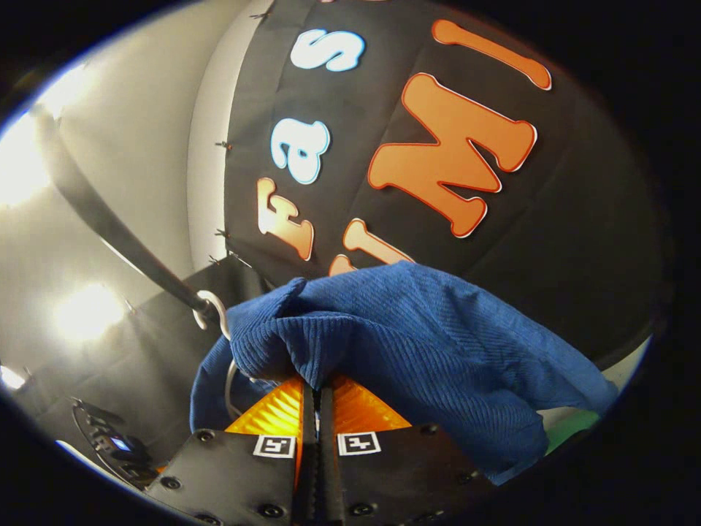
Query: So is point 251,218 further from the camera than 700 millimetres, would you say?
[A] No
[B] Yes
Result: [B] Yes
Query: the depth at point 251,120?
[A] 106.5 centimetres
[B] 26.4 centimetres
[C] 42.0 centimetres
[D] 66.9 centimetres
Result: [D] 66.9 centimetres
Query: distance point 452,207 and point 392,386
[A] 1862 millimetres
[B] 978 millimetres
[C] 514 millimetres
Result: [C] 514 millimetres
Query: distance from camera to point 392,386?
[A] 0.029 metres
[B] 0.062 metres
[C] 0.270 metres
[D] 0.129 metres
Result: [D] 0.129 metres
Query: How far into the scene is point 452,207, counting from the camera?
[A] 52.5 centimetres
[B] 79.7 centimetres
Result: [A] 52.5 centimetres
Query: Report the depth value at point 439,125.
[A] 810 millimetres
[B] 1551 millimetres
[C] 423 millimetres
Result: [C] 423 millimetres
